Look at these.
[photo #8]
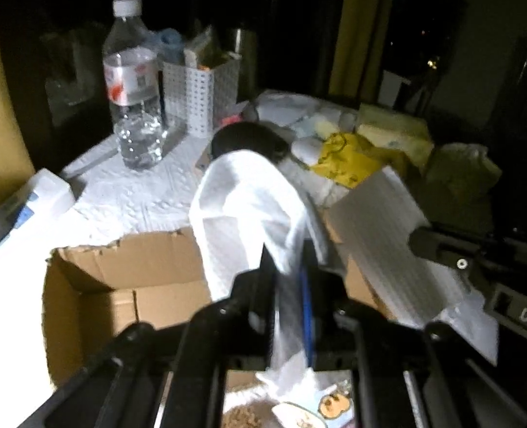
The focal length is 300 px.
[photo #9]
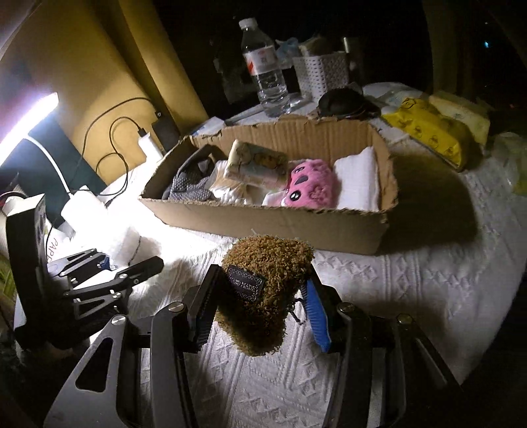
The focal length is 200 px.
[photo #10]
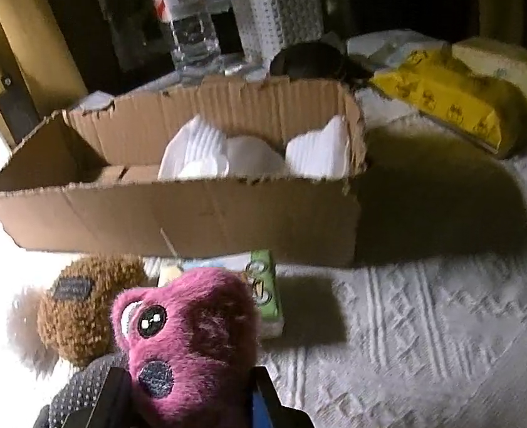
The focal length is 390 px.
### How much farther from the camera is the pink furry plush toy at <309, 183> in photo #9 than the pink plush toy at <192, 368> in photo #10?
0.083 m

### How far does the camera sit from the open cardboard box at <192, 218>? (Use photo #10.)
~0.212 m

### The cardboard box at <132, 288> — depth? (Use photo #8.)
~0.262 m

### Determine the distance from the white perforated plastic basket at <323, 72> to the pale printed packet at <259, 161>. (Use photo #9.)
~0.303 m

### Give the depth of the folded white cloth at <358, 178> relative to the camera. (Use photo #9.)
~0.173 m

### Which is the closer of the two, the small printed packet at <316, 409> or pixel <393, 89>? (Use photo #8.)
the small printed packet at <316, 409>

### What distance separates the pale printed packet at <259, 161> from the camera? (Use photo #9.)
~0.204 m

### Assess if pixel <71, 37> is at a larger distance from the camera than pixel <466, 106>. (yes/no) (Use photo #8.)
no

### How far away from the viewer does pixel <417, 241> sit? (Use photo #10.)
~0.238 m

